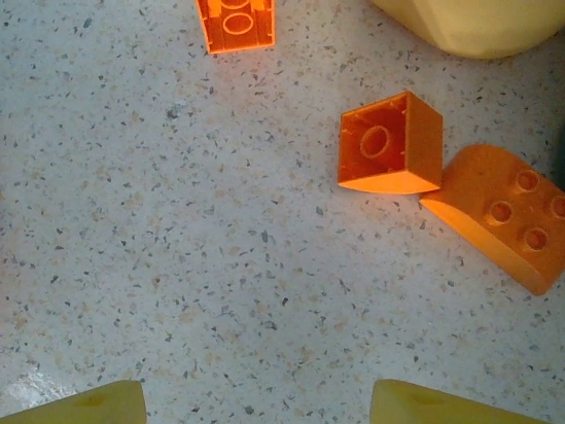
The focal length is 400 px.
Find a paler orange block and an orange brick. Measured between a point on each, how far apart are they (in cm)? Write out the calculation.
Paler orange block: pixel (494, 200), depth ~ 15.5 cm
Orange brick: pixel (391, 138), depth ~ 15.4 cm
Difference in the image plane ~ 4.7 cm
Depth difference = 15.5 - 15.4 = 0.1 cm
Straight-line distance = sqrt(difference in the image plane**2 + depth difference**2) = sqrt(4.7**2 + 0.1**2) = 4.7 cm
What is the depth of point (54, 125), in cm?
18.9
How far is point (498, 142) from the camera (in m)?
0.176
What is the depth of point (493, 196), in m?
0.155
